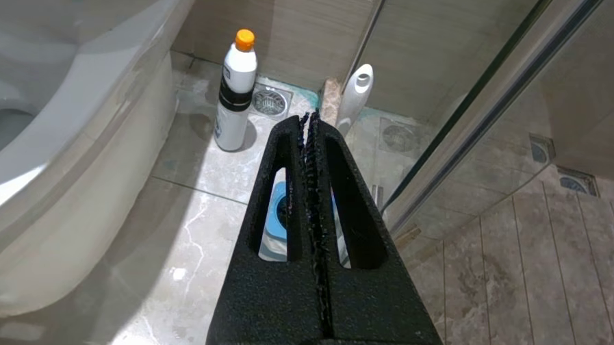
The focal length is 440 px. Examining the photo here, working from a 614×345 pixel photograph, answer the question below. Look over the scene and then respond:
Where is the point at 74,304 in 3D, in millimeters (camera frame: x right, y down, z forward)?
(-372, 211, 675)

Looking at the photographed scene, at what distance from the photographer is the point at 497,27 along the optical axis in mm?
869

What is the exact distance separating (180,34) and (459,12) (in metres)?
0.608

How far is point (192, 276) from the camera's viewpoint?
29.73 inches

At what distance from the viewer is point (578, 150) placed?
1.133 meters

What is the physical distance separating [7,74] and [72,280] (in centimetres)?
32.6

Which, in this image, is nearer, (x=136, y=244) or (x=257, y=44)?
(x=136, y=244)

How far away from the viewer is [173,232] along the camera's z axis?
79.1 cm

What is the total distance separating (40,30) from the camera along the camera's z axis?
0.531 metres

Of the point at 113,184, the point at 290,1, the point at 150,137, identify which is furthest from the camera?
the point at 290,1

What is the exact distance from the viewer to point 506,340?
2.794ft

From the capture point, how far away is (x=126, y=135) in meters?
0.655

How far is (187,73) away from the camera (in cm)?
102.3

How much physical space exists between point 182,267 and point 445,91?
26.86 inches

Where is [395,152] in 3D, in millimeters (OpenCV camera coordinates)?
(198, -46, 1025)

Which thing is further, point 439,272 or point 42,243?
point 439,272

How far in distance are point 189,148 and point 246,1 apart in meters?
0.338

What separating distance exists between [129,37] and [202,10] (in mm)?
517

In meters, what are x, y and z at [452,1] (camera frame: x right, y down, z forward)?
(0.268, -0.319, 0.834)

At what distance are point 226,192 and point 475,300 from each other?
0.516 meters

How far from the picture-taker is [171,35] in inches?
21.59

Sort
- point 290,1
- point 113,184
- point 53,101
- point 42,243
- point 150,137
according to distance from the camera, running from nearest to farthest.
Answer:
1. point 53,101
2. point 42,243
3. point 113,184
4. point 150,137
5. point 290,1

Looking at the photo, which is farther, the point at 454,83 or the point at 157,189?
the point at 454,83
